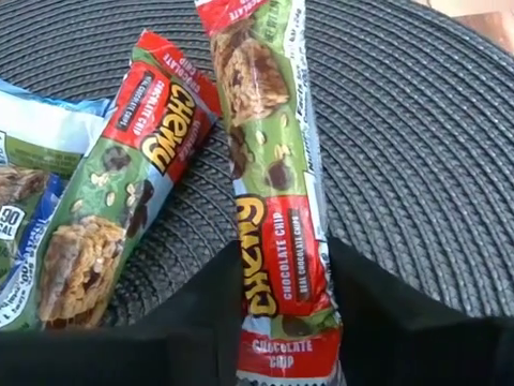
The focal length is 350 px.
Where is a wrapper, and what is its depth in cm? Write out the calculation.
Position in the image: (254, 27)
Opposite edges: (236, 196), (321, 186)
Span in pixels = sqrt((321 - 236)^2 + (196 - 186)^2) = 86 px
Real span ≈ 2.3 cm
Depth = focal length * real span / span in pixels = 350 * 2.3 / 86 = 9.4 cm
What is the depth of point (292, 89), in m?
0.095
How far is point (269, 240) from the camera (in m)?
0.087
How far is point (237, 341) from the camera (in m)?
0.081
